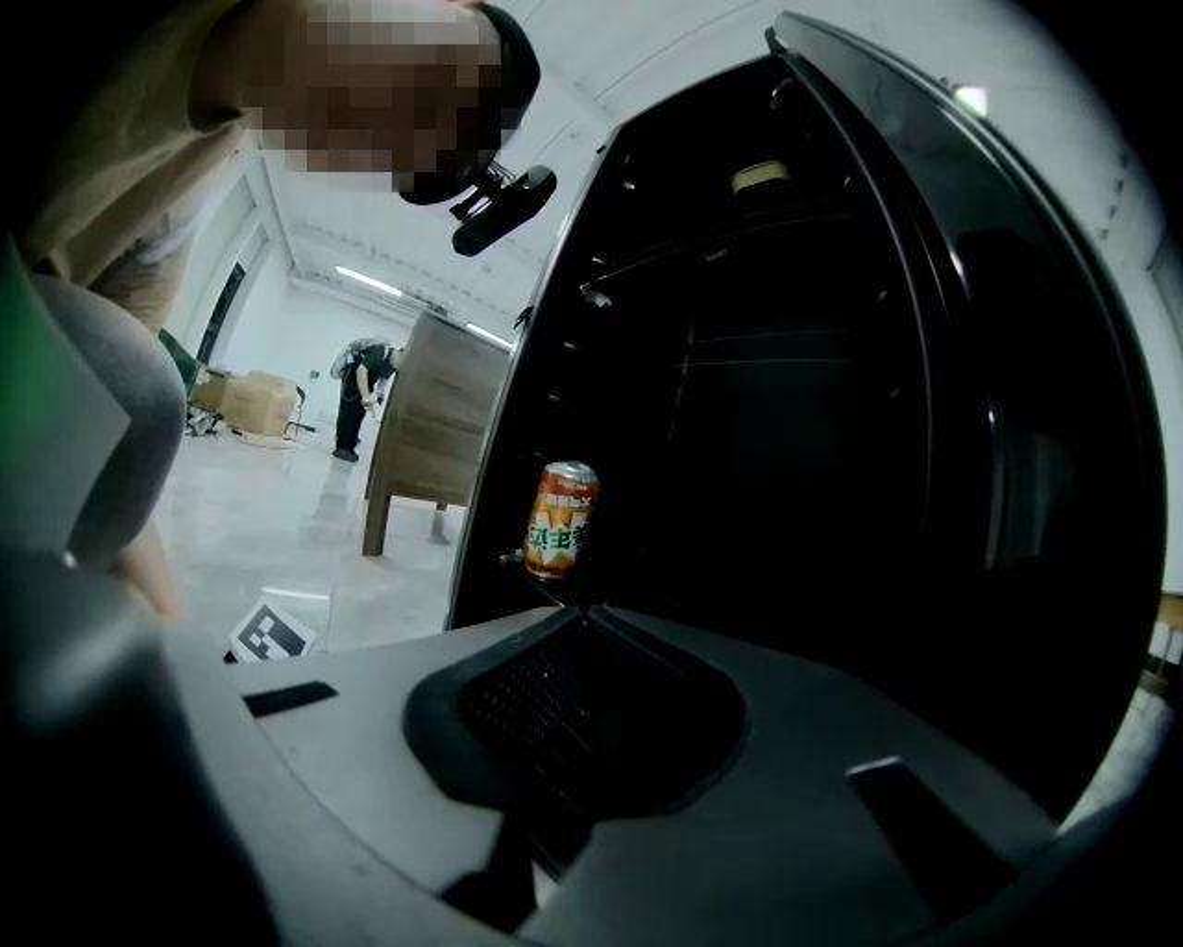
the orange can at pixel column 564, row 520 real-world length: 12.2 centimetres
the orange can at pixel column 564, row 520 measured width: 5.8 centimetres
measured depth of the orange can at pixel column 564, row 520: 26.3 centimetres
